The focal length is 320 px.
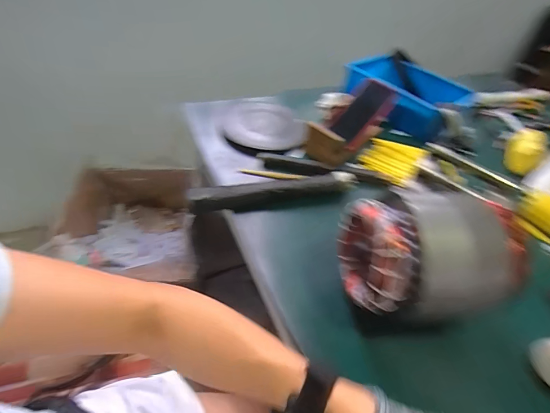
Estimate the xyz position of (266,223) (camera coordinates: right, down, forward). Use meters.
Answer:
(-0.013, 0.028, 0.513)

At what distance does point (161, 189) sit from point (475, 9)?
1689 millimetres

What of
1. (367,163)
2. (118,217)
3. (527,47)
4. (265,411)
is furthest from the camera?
(527,47)

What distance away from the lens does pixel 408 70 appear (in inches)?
35.67

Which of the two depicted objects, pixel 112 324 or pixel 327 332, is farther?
pixel 327 332

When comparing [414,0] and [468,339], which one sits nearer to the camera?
[468,339]

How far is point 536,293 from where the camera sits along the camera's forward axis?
45.1 centimetres

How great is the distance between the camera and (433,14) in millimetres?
1521

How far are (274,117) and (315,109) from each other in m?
0.134

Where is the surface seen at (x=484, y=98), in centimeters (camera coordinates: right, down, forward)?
(61.4, -31.7, 92.9)

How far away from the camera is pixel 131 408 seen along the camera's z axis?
43.6 cm

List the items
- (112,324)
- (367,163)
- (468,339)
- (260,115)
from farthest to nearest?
1. (260,115)
2. (367,163)
3. (468,339)
4. (112,324)

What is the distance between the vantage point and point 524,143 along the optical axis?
0.724 metres

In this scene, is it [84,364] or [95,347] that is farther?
[84,364]

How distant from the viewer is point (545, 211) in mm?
578

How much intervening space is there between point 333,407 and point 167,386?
36.2 centimetres

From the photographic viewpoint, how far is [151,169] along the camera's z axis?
3.345 ft

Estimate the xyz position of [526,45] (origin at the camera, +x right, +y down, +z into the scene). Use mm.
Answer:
(1303, -830, 1639)

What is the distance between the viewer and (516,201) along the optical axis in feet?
1.967

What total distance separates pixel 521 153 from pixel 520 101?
1.234 ft

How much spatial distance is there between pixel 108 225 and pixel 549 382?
1097 mm

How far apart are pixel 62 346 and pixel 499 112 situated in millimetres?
1111

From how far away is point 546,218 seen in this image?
22.55 inches
